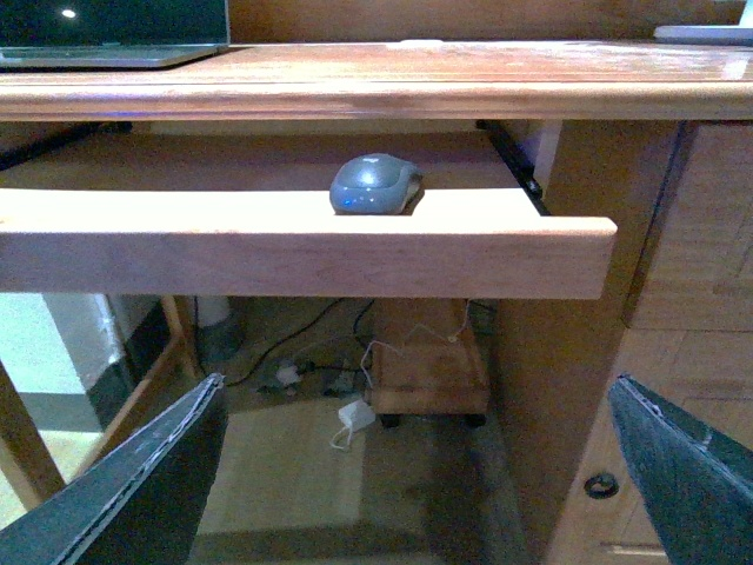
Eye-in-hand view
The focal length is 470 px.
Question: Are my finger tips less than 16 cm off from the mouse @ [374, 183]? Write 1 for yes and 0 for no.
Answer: 0

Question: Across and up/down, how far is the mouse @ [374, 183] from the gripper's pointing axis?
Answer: left: 1.0 cm and down: 2.4 cm

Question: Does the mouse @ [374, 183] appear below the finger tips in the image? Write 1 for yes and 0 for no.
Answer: 0

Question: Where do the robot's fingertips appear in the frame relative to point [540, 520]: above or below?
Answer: above

